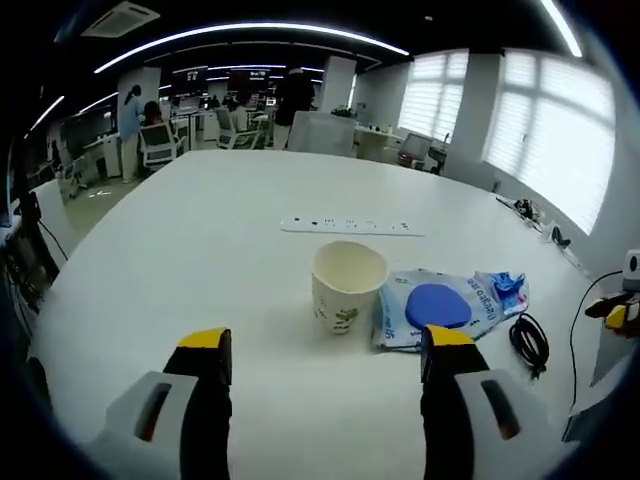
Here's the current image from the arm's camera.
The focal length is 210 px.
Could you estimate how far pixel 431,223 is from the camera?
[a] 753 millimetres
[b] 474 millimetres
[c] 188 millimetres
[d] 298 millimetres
[b]
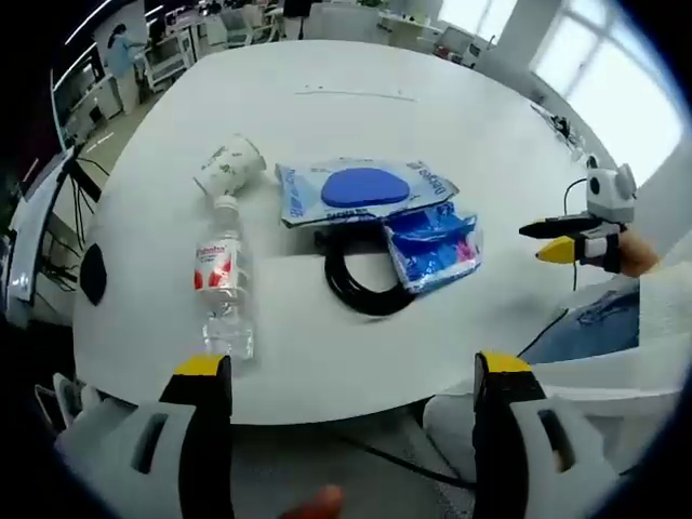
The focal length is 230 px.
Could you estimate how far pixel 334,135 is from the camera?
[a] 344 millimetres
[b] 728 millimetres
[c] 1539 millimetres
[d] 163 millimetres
[a]
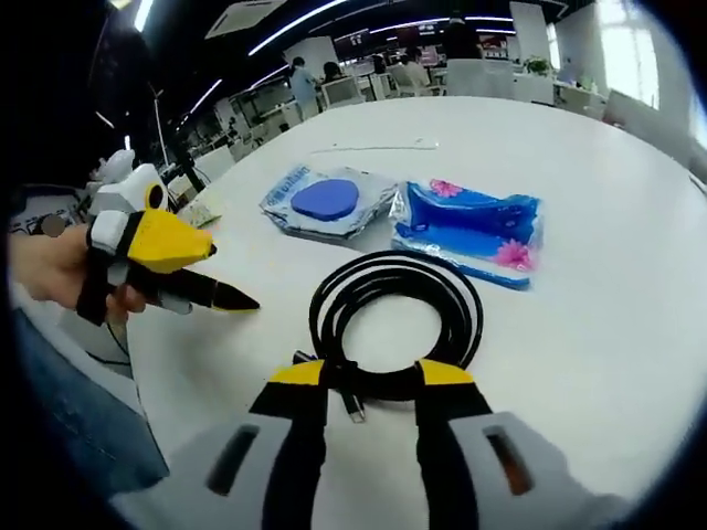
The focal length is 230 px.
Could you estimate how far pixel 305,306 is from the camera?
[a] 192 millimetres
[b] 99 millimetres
[a]
